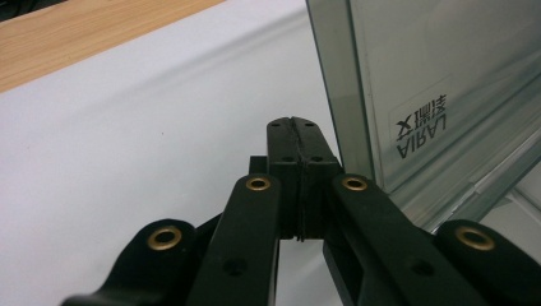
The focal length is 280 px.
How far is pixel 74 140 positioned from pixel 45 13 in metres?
0.15

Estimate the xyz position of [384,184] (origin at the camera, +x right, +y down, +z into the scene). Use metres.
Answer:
(0.043, 0.012, 0.103)

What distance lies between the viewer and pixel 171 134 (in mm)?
151

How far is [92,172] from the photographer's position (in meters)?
0.14

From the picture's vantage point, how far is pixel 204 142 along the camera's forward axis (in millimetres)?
149

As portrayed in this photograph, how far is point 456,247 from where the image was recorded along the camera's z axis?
0.187 feet

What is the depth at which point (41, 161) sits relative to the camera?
14.0 cm

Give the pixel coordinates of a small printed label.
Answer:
(421, 125)

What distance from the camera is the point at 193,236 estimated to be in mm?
61

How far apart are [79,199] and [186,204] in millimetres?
52

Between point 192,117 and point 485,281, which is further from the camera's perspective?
point 192,117

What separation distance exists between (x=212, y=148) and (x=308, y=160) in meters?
0.07

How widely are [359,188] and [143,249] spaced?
0.05 meters

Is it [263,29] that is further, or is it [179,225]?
[263,29]

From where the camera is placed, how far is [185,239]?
60 mm

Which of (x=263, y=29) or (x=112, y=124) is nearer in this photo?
(x=112, y=124)

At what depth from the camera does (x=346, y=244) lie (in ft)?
0.23

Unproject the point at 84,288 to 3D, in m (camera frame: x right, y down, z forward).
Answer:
(-0.077, 0.057, 0.114)
